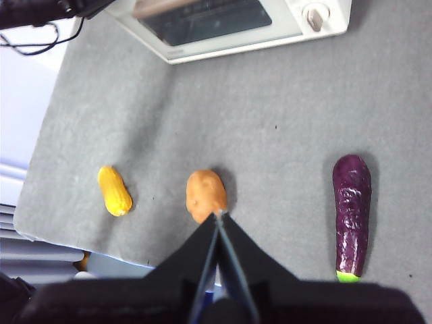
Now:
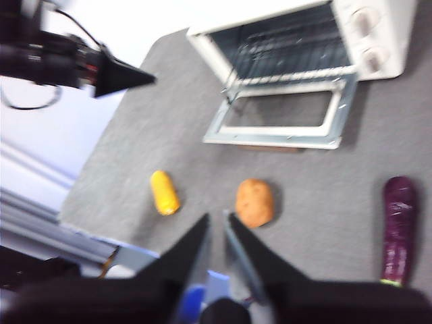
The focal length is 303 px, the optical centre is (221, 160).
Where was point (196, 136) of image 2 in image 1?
[139, 120]
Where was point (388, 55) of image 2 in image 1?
[329, 10]
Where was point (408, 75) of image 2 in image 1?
[355, 29]
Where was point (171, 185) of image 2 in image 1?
[121, 180]
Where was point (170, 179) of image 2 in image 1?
[119, 173]
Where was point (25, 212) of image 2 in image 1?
out of view
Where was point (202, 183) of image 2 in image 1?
[153, 174]
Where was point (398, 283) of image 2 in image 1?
[354, 275]
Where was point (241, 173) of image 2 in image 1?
[191, 160]
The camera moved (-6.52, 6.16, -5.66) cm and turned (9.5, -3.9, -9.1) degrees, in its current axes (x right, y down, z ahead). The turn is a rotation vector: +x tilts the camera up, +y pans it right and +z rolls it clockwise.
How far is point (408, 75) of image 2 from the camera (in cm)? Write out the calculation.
Match in image 1: (355, 29)
Lens distortion: small
With the camera's turn undone = (355, 29) rotated by (-9.5, 3.9, 9.1) degrees = (388, 105)
Shift in y = 105 - 75 = 30 px
Pixels from centre = 105 - 160 = -55 px
Depth = (focal length · move down - pixels from centre · move ahead) / shift = (303 · 6.16 - (-55) · (-5.66)) / 30 = (1866.48 - 311.3) / 30 = 1555.18 / 30 = 51.8 cm
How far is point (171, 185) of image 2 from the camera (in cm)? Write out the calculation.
Match in image 1: (121, 180)
Lens distortion: small
With the camera's turn undone = (121, 180) rotated by (-9.5, 3.9, 9.1) degrees = (136, 216)
Shift in x = 136 - 171 = -35 px
Pixels from centre = 136 - 221 = -85 px
Depth = (focal length · move right - pixels from centre · move ahead) / shift = (303 · (-6.52) - (-85) · (-5.66)) / (-35) = (-1975.56 - 481.1) / (-35) = -2456.66 / (-35) = 70.2 cm
